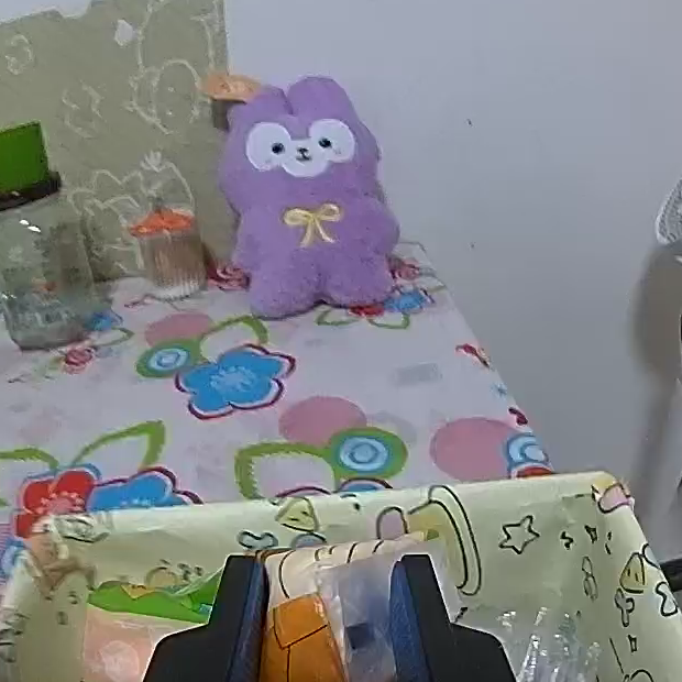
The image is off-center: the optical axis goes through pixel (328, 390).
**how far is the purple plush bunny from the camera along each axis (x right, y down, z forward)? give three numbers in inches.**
-0.9, -8.0, 21.1

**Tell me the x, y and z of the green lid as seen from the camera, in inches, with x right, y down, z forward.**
-9.8, -7.9, 18.8

